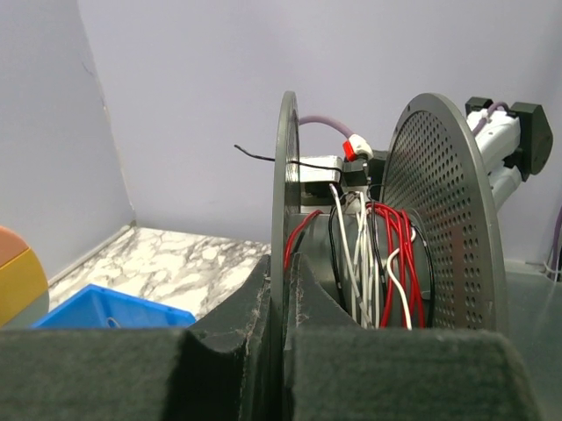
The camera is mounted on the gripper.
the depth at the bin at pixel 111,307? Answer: About 61.6 cm.
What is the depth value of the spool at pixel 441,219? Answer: About 15.2 cm.
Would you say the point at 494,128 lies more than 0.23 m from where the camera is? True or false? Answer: True.
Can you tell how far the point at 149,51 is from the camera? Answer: About 86.0 cm.
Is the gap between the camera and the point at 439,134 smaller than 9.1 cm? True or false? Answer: False.
